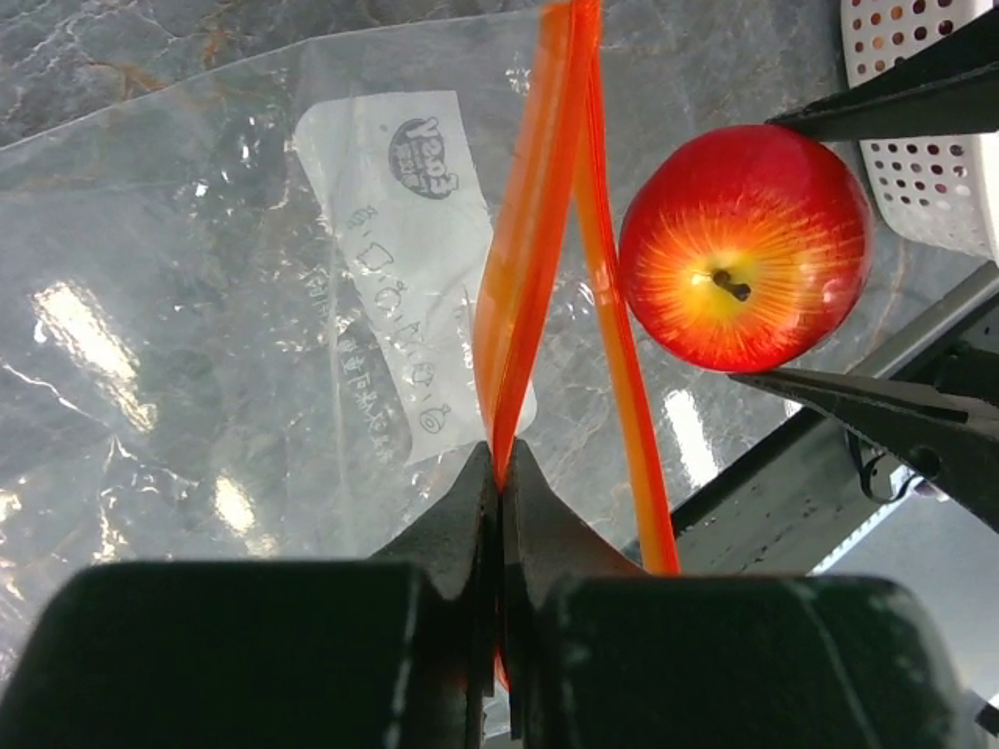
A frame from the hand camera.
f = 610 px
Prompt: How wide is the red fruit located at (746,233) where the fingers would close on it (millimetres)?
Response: 76 millimetres

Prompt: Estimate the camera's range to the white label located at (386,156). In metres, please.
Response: 0.246 metres

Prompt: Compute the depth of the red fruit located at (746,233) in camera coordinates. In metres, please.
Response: 0.179 metres

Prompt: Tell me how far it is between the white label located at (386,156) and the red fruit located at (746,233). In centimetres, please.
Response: 14.5 centimetres

